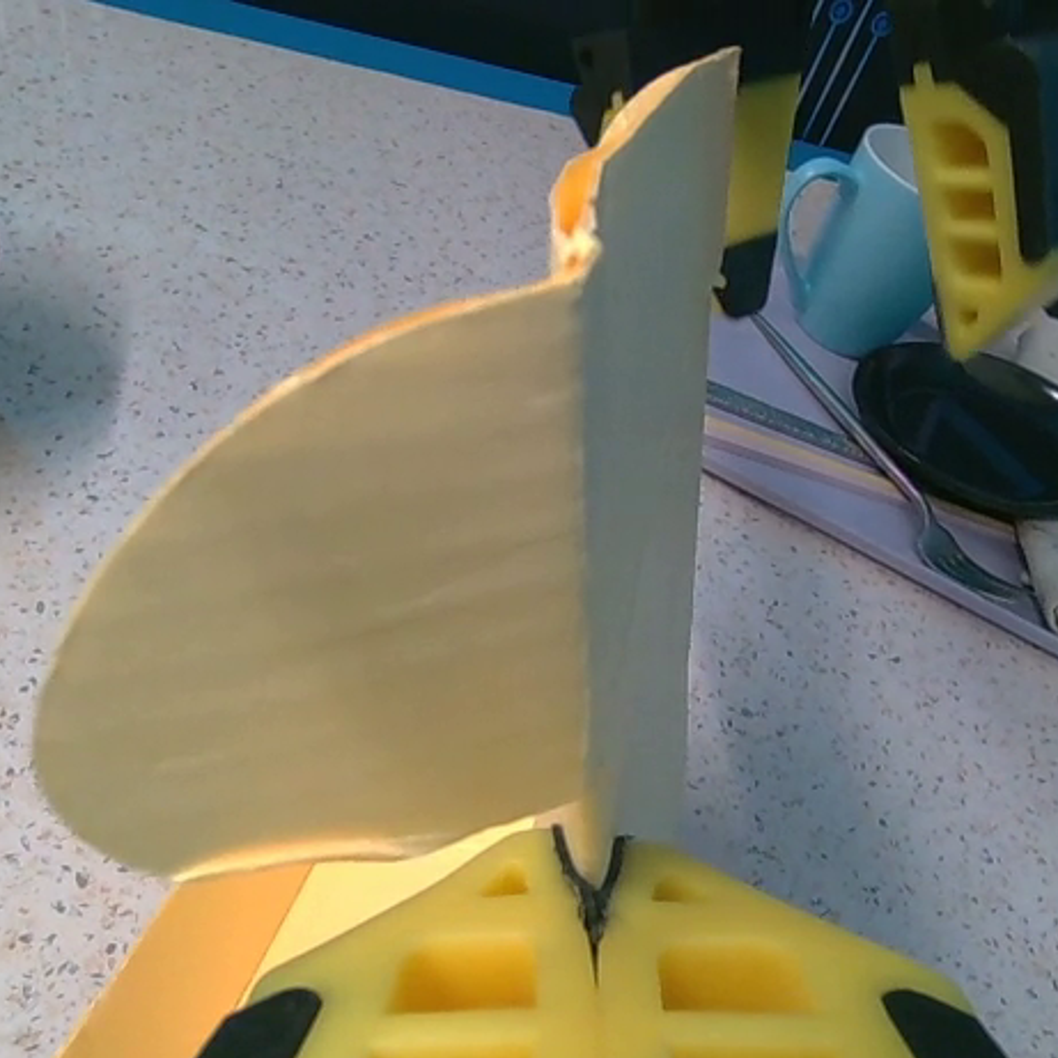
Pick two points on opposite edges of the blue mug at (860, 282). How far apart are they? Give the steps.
Physical size ≈ 10.6 cm
Edges: (839, 162), (872, 349)
Apparent size = √((872 - 839)² + (349 - 162)²) = 190 px
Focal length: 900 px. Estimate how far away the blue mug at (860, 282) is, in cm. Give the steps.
Depth = focal length × physical size / apparent size = 900 × 10.6 / 190 = 50.2 cm
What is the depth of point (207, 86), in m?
0.498
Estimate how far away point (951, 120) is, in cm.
15.3
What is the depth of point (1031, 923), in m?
0.323
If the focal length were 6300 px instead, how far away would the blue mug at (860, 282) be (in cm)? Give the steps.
Depth = focal length × physical size / apparent size = 6300 × 10.6 / 190 = 351.5 cm
